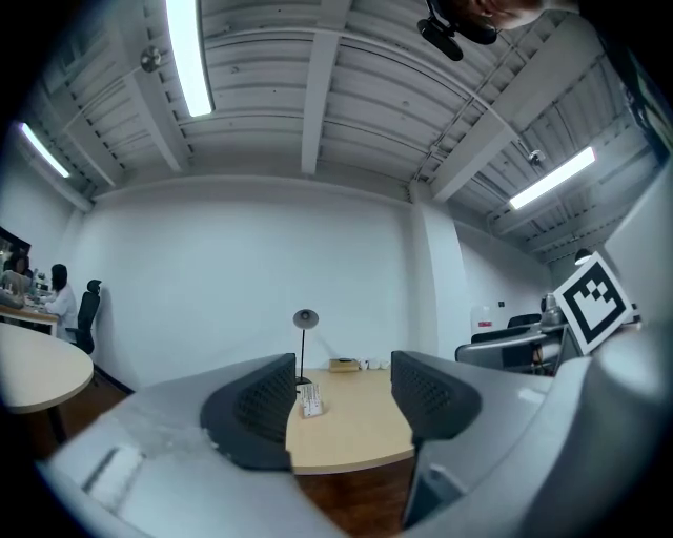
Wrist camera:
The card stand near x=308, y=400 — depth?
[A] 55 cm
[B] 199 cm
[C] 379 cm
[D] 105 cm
A
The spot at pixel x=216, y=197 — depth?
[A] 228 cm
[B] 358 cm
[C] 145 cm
C
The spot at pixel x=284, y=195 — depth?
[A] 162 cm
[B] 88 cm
A
